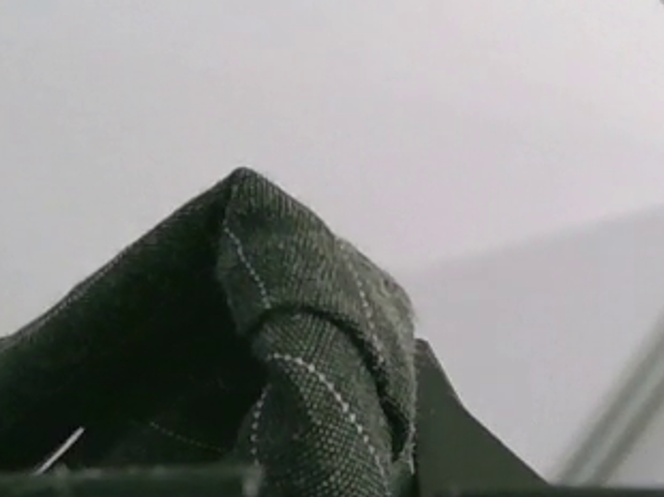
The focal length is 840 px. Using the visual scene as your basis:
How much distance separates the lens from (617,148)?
0.595 metres

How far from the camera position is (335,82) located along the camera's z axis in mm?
523

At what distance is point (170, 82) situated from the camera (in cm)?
49.4

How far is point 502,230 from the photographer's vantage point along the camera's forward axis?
1.945 ft

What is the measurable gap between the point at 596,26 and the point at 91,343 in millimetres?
510

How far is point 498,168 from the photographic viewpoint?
574 mm

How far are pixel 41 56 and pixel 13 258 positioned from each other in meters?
0.116

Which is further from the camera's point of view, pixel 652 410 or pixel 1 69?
pixel 652 410

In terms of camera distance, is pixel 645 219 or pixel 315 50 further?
pixel 645 219

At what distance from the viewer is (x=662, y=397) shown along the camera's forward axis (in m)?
0.642

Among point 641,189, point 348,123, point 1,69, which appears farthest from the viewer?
point 641,189

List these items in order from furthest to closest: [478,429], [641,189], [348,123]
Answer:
[641,189] > [348,123] > [478,429]

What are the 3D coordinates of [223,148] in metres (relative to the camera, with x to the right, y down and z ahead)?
(-0.065, -0.060, 0.516)

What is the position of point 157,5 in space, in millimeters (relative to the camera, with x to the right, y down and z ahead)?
(-97, -136, 478)

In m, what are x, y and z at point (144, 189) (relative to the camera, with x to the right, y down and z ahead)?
(-0.110, -0.035, 0.508)

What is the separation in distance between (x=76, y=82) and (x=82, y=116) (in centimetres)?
1.9

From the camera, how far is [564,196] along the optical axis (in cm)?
59.8

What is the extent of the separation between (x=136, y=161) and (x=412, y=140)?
175mm

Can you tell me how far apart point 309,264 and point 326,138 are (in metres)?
0.443

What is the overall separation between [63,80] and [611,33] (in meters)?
0.351

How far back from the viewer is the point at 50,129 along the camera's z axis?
1.576 ft

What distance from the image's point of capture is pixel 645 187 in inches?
24.24

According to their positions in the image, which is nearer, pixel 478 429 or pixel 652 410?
pixel 478 429
